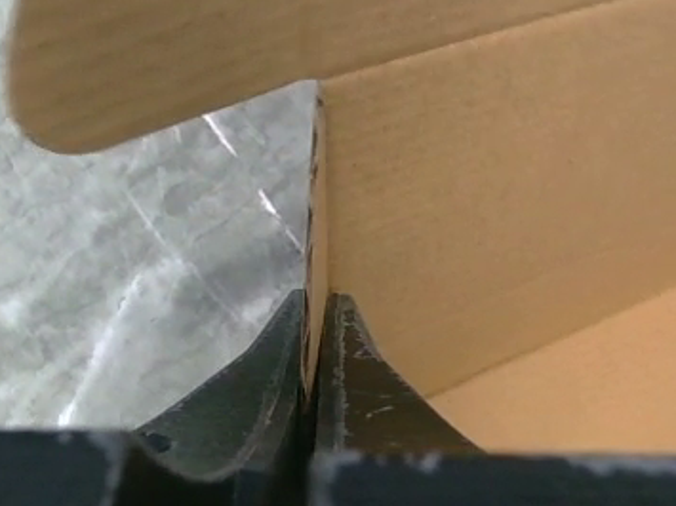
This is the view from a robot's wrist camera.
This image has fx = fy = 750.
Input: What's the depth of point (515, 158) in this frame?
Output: 147 mm
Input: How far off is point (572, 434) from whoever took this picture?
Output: 236 mm
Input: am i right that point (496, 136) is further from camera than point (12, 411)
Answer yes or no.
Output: no
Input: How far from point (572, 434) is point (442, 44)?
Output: 163 mm
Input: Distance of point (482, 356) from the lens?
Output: 228 mm
